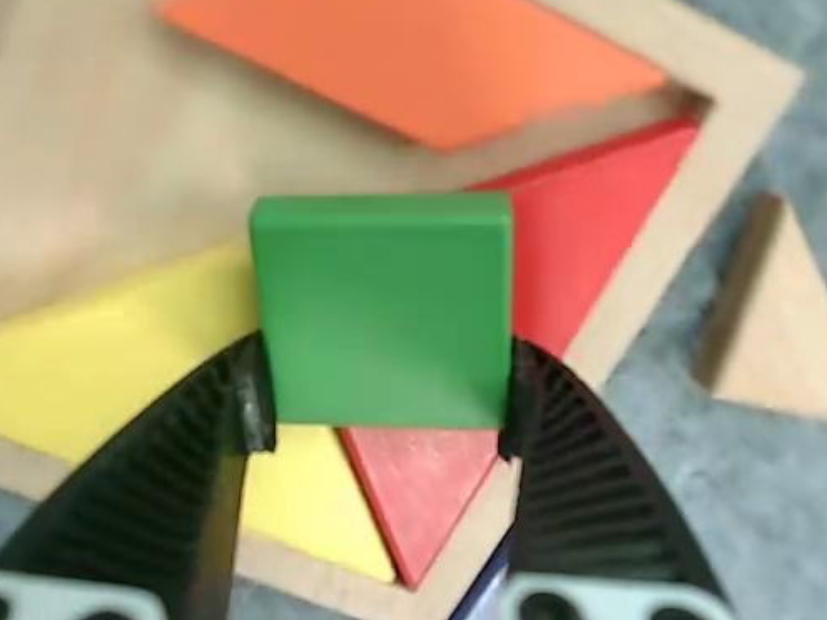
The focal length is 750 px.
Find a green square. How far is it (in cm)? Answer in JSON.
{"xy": [383, 304], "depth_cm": 10.4}
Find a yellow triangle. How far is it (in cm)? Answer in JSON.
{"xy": [87, 361], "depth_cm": 12.3}
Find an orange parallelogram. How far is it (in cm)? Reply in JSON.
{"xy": [411, 37], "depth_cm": 10.7}
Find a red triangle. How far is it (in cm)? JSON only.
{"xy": [590, 213], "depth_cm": 11.5}
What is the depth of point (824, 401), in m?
0.126
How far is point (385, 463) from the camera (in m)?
0.129
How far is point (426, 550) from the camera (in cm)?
13.4
